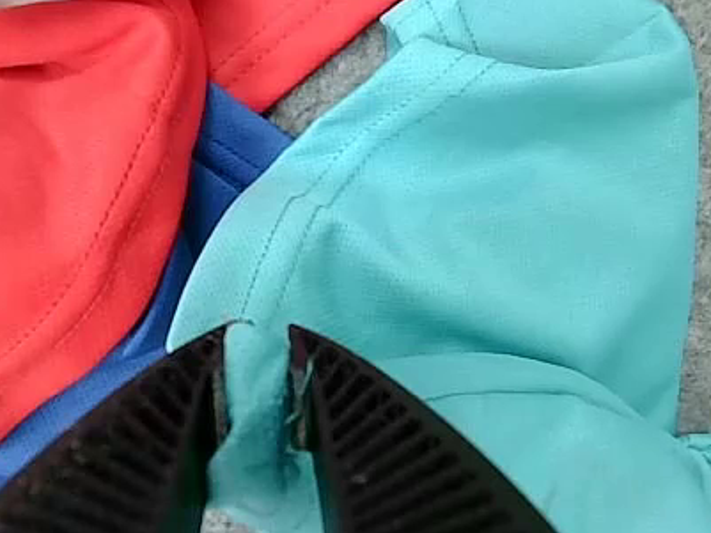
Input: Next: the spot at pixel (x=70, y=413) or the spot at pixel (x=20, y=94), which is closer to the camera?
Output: the spot at pixel (x=20, y=94)
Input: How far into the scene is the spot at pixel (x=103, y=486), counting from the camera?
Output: 93 millimetres
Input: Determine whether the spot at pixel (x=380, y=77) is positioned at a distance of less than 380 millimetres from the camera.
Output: yes
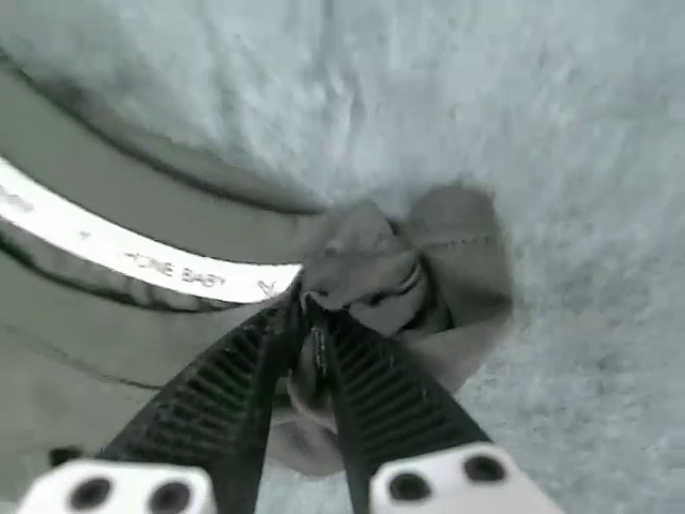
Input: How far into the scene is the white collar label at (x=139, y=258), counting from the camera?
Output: 127 millimetres
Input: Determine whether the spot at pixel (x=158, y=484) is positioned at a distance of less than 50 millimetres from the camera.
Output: no
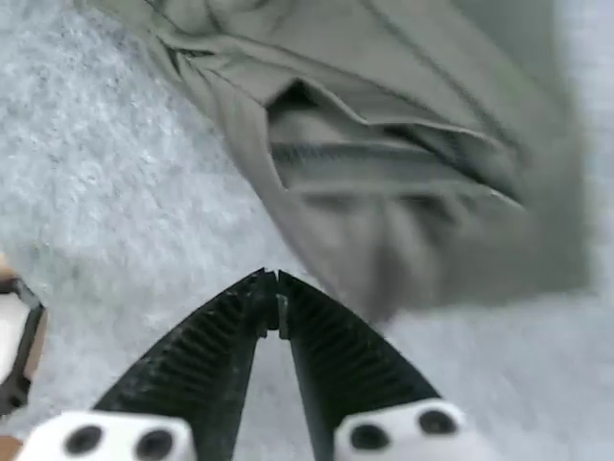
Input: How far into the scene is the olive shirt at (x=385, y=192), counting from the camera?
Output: 173 millimetres
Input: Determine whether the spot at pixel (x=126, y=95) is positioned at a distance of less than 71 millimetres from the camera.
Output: no
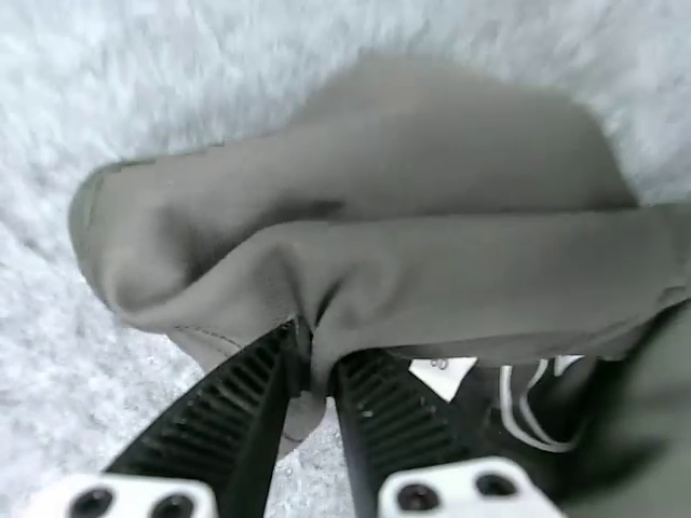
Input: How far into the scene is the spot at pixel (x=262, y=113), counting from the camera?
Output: 161 millimetres
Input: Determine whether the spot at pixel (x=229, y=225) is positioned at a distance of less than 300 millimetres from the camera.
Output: yes
